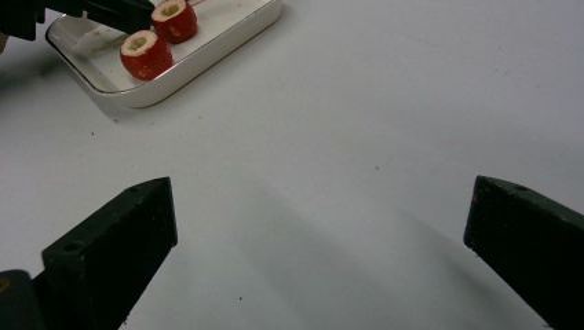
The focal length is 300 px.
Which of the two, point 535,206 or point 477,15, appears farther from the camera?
point 477,15

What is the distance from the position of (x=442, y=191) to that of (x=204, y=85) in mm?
147

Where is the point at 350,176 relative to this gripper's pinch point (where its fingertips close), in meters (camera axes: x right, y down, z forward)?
(0.017, -0.001, 0.020)

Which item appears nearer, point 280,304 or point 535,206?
point 535,206

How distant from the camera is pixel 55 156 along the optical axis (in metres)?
0.173

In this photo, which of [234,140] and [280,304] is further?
[234,140]

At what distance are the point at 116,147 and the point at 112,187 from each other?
0.093 ft

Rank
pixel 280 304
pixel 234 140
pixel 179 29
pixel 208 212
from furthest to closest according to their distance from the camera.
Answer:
pixel 179 29 → pixel 234 140 → pixel 208 212 → pixel 280 304

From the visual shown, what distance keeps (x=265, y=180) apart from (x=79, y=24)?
0.231 meters

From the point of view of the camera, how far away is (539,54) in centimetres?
15.6

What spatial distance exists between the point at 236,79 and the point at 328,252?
12.2cm

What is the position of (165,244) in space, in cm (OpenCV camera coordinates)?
(-3.5, 2.2, 8.3)

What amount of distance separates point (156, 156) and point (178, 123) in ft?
0.078

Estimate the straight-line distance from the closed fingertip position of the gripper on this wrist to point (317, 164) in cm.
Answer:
2.8

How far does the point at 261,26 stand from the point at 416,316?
18.9 cm

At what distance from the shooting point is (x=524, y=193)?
0.070 meters

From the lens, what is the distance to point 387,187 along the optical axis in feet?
0.414

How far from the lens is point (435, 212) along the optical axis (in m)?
0.117

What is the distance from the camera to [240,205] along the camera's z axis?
13.3 centimetres

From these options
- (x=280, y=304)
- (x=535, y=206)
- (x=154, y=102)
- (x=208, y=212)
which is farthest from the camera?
(x=154, y=102)

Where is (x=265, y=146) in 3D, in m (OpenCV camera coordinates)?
(-0.013, -0.009, 0.151)

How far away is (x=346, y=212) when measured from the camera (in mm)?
123

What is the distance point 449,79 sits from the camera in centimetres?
15.7

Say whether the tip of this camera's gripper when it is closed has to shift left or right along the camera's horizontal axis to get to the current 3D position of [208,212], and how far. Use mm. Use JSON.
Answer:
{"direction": "left", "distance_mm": 46}

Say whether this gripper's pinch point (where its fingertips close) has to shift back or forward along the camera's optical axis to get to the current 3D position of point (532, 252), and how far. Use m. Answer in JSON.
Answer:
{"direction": "back", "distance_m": 0.046}

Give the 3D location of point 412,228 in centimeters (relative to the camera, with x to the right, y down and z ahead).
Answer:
(4.6, 2.5, 11.4)

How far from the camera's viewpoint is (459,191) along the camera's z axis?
0.120m
